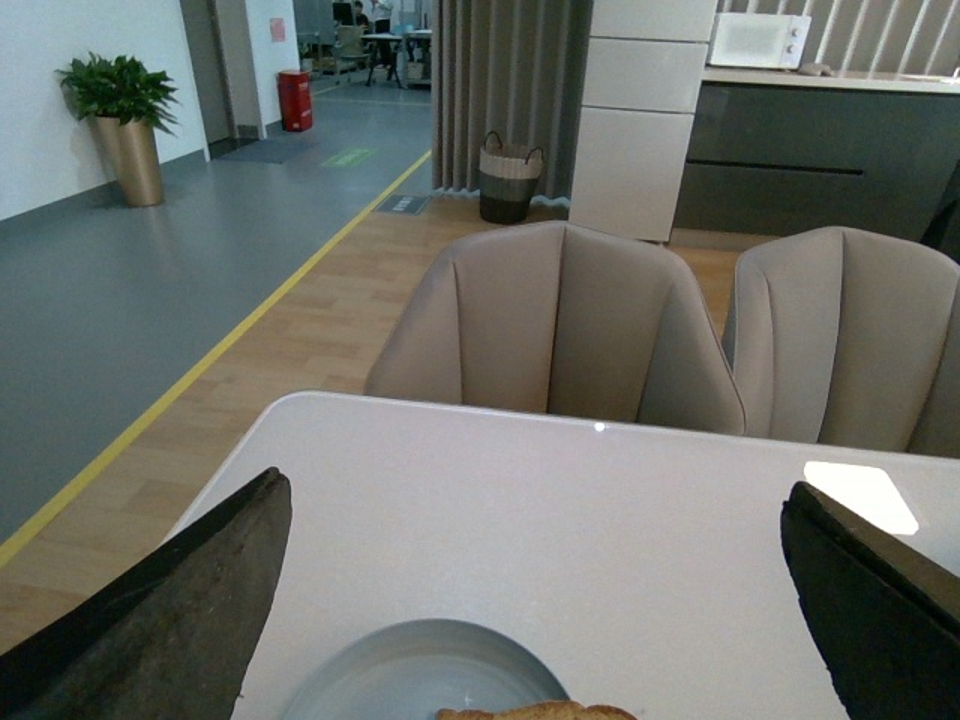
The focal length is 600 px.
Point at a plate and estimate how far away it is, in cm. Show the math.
Position in the image: (414, 668)
Endpoints: (307, 680), (538, 659)
Size in the image = √((538 − 307)² + (680 − 659)²) = 232 px
Physical size ≈ 16.2 cm
Depth = focal length × physical size / size in the image = 600 × 16.2 / 232 = 41.9 cm
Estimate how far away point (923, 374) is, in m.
0.810
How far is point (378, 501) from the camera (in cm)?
60.2
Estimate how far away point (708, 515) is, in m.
0.592
